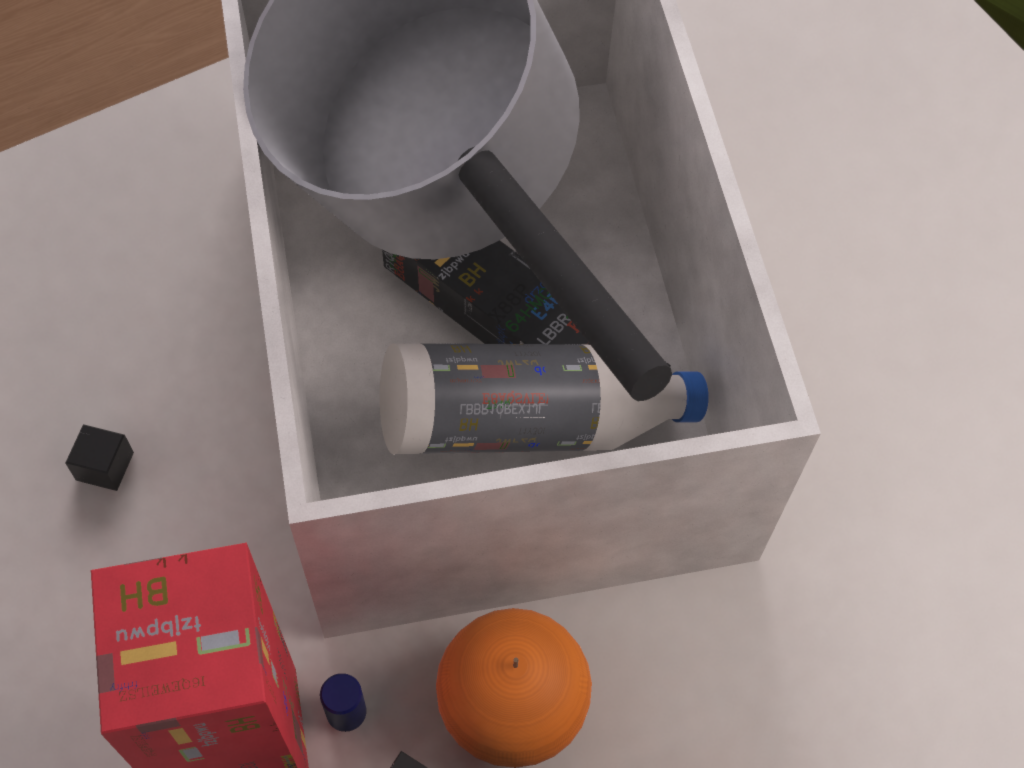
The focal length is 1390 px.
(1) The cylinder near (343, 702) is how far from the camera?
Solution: ~29.3 inches
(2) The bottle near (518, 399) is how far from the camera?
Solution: ~29.6 inches
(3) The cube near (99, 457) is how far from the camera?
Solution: ~32.4 inches
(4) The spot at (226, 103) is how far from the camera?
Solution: ~38.8 inches
